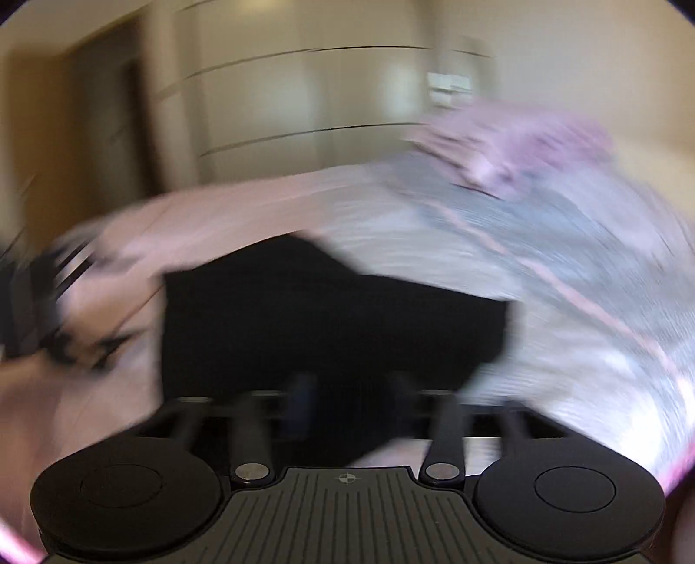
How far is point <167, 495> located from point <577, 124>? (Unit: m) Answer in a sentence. The distance separating point <167, 495> and point <577, 124> is roughly 1.008 m.
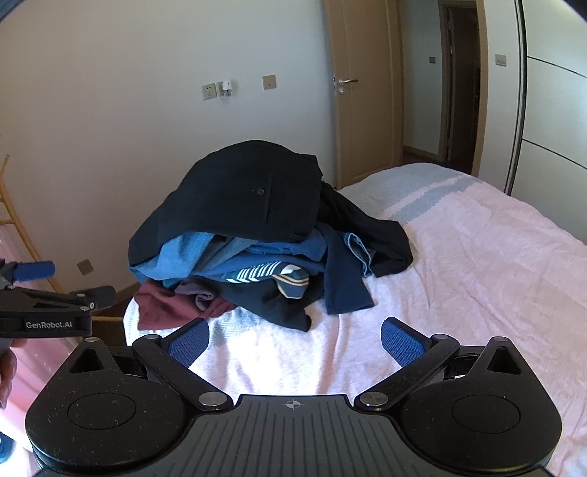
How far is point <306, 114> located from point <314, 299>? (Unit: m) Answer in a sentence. The distance separating point <306, 114> and point <314, 299> is roughly 1.353 m.
